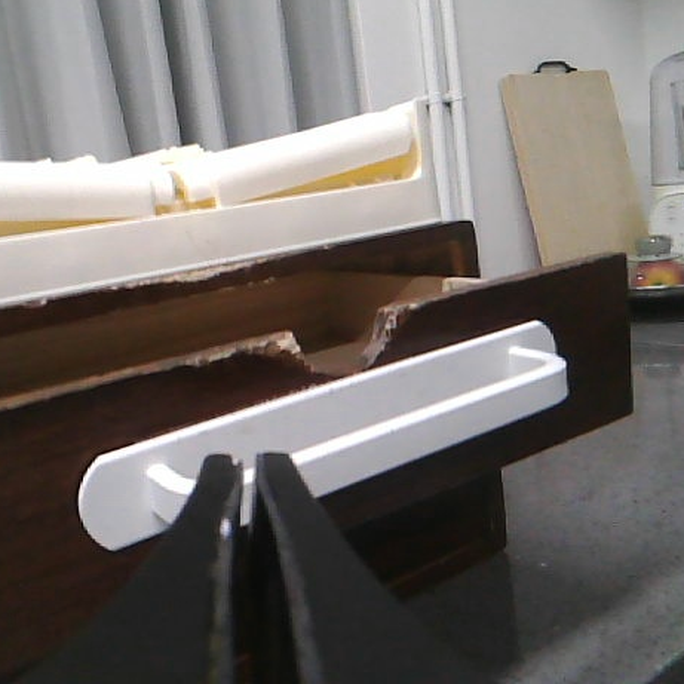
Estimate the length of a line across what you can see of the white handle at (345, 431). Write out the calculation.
Real size ≈ 18.0 cm
Endpoints: (80, 514), (564, 364)
Apparent size = √((564 − 80)² + (514 − 364)²) = 507 px
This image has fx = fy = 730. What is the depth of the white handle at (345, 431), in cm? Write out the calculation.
Distance from the camera = focal length × real size / apparent size = 730 × 18.0 / 507 = 25.9 cm
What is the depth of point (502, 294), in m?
0.301
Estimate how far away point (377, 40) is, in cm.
107.6
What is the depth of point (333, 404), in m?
0.257
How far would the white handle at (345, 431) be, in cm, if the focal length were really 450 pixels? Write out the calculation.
Distance from the camera = focal length × real size / apparent size = 450 × 18.0 / 507 = 16.0 cm
